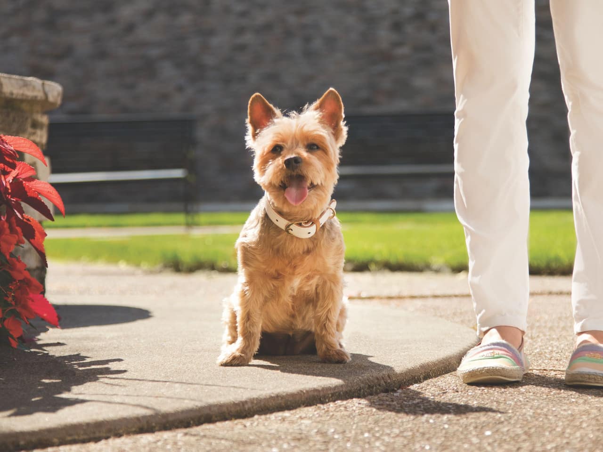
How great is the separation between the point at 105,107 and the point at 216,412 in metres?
13.3

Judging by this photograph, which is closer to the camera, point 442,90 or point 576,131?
point 576,131

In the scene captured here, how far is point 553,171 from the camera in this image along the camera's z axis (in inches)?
542

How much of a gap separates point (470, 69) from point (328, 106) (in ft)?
2.09

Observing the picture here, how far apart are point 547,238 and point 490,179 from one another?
15.4ft

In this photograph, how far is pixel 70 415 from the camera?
212cm

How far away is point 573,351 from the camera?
9.04 ft

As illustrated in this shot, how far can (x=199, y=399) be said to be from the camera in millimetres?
2316

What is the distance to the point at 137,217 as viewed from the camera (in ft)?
40.8

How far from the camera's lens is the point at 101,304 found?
4477 millimetres

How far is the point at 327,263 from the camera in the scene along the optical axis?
3037 millimetres

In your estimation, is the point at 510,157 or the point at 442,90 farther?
the point at 442,90

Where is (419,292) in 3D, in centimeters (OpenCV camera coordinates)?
(78, 44, 501)

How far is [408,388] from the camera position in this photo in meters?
2.70

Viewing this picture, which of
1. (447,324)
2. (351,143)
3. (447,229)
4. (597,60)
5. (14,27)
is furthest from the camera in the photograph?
(14,27)

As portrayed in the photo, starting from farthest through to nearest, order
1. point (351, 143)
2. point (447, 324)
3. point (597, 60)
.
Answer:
1. point (351, 143)
2. point (447, 324)
3. point (597, 60)

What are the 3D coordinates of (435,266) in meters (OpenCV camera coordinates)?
(1.09, 0.33, 6.17)

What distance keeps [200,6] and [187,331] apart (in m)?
12.1

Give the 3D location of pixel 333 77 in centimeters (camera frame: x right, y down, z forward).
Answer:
(60, -281, 1430)

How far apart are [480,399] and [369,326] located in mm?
1321

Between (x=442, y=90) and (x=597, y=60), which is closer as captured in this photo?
(x=597, y=60)

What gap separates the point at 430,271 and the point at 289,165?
3.37 m

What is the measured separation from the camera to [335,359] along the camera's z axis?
2982 millimetres
